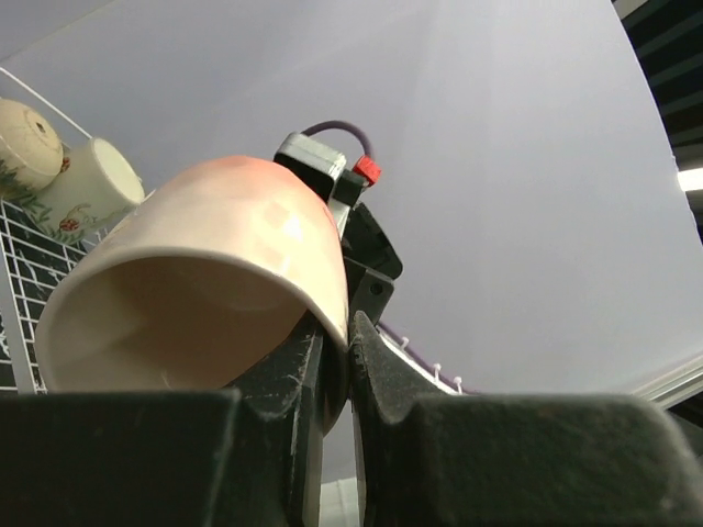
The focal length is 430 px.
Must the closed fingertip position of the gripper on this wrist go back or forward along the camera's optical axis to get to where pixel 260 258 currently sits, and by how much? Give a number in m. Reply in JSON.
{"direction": "back", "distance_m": 0.043}

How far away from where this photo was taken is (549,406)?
0.111ft

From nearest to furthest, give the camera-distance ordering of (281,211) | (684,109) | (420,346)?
(281,211)
(420,346)
(684,109)

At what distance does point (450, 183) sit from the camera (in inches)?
29.12

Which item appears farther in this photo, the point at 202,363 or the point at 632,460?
the point at 202,363

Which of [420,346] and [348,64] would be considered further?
[420,346]

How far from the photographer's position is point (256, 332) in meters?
0.178

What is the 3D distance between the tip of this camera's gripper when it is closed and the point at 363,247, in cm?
21.4

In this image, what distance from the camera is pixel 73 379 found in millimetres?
126

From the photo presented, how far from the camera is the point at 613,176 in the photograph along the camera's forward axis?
2.422ft

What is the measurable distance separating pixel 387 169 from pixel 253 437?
0.722m

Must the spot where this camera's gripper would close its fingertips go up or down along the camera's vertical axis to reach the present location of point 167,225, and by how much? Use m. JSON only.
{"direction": "up", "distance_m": 0.029}

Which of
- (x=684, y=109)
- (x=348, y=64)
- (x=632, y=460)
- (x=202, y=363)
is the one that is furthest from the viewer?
(x=684, y=109)

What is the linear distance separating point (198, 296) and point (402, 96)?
2.115ft

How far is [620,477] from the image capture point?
3.0 cm

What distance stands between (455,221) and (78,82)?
693 mm

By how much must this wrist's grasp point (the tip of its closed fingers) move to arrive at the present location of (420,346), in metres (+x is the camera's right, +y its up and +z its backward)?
(0.139, -0.124, -0.623)

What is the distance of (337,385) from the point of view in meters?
0.121

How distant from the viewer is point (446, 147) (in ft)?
2.404

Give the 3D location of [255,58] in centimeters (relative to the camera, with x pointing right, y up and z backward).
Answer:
(-15.1, 35.5, -73.2)

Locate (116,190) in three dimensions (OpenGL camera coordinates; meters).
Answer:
(-0.283, 0.095, -0.533)

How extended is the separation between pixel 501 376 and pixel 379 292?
1.963 feet

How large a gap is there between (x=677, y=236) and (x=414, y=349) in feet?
1.666

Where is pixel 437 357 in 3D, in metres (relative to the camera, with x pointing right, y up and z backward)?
(0.170, -0.164, -0.776)

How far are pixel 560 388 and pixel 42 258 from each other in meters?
0.851

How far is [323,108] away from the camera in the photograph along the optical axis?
2.403ft

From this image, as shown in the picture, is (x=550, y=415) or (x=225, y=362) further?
(x=225, y=362)
